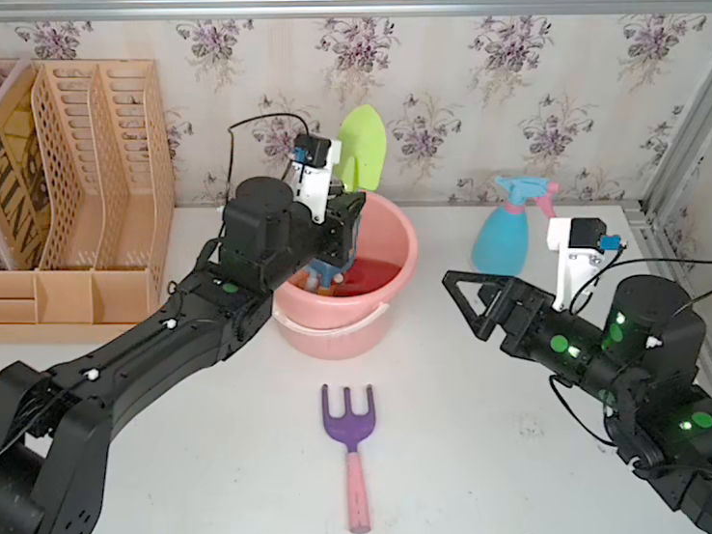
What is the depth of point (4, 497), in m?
0.497
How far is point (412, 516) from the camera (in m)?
0.880
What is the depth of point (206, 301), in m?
0.658
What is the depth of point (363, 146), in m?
0.819
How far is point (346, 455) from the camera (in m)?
0.931
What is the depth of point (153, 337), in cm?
58.6
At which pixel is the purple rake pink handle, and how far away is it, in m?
(352, 426), 0.954 m
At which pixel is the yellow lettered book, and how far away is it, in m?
(0, 160), 0.949 m
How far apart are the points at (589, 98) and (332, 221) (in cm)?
60.6
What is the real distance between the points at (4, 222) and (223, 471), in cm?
45.3
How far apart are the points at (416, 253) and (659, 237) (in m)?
0.590
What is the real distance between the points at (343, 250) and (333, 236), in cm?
2.0
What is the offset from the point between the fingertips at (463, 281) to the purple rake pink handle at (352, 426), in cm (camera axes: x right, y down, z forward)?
-9.8, 19.9, 22.0
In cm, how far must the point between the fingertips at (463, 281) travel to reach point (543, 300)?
11.2
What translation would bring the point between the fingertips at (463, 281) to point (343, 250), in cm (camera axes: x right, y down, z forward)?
-12.2, -3.3, 3.8
